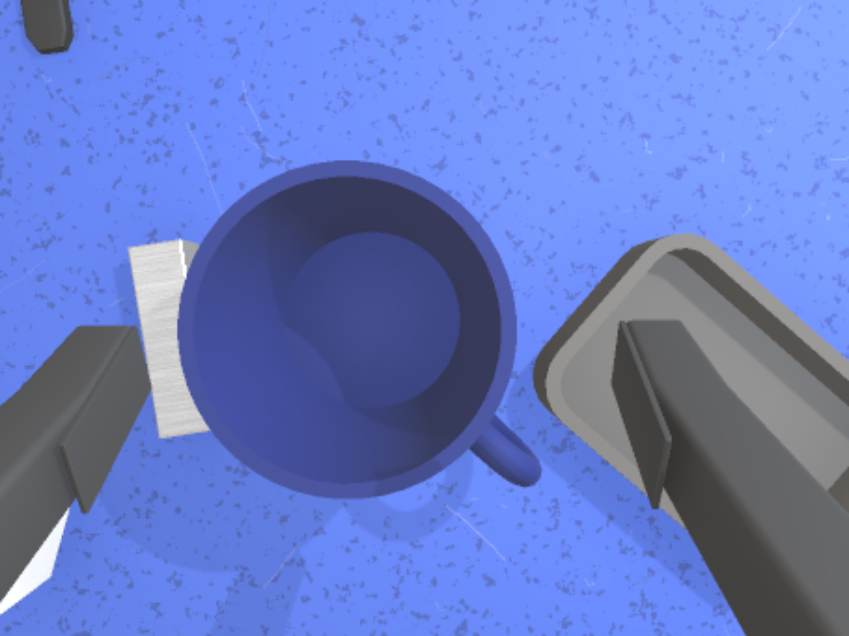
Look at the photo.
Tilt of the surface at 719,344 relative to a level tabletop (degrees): 0 degrees
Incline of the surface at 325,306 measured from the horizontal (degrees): 0 degrees
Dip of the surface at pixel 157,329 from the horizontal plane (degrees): 0 degrees
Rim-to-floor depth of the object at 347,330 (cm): 11 cm
